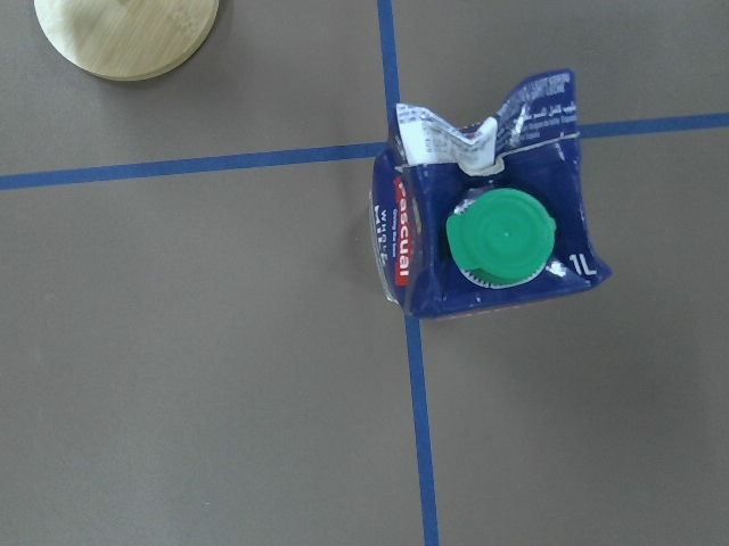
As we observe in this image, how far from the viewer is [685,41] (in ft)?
1.211

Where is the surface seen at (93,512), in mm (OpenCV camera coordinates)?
(-189, 165, 368)

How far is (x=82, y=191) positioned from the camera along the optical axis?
1.222 ft

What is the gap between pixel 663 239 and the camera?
0.367 meters

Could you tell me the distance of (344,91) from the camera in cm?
37.1

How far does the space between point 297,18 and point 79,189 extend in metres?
0.195

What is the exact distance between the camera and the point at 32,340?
14.61 inches

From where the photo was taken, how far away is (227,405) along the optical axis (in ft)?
1.209

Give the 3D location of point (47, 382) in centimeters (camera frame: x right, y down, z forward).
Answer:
(-22.3, 7.5, 37.0)

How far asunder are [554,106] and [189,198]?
27.2 cm

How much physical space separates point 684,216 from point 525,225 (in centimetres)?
25.7

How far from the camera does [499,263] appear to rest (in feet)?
0.561

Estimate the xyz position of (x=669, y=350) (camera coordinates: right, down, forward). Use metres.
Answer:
(0.210, 0.052, 0.365)

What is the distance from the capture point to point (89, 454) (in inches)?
14.53

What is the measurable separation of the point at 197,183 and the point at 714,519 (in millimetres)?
428

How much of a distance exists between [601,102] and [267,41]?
238 mm

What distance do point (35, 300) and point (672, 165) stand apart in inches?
17.91

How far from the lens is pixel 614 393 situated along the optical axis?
365mm
